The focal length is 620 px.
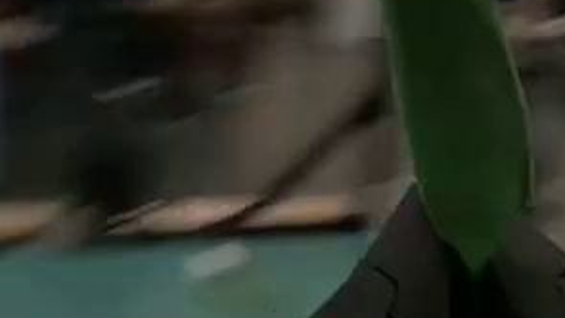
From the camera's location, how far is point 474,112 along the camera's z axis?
79 mm

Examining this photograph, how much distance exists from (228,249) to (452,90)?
78.8 cm

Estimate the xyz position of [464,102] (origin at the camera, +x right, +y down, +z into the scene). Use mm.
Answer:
(24, -7, 79)

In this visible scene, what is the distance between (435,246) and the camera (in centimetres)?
7.9

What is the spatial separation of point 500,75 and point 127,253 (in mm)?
810

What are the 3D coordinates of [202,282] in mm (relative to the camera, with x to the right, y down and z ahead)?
(-91, 147, 789)

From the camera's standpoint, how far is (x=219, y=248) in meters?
0.849

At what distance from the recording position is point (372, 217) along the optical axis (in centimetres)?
90.8

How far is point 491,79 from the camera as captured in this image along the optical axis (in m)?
0.078

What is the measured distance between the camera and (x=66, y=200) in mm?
906

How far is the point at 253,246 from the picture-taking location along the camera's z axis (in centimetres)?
87.8

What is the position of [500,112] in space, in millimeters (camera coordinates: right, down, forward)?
(29, -6, 79)

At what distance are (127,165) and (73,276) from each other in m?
0.153

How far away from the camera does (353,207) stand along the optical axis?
0.984 meters

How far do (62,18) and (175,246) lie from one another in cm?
267.5

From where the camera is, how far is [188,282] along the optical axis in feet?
2.587
